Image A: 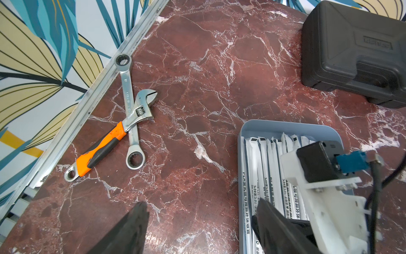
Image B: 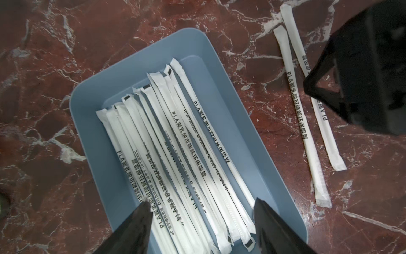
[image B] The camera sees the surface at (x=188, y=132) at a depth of 19.5 cm.
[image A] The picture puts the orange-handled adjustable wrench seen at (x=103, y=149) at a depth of 24.6 cm.
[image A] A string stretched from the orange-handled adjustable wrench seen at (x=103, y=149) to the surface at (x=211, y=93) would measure 22.6 cm.
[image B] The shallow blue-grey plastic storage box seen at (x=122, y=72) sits 18.7 cm from the camera.
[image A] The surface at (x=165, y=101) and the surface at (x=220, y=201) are 20.8 cm apart.
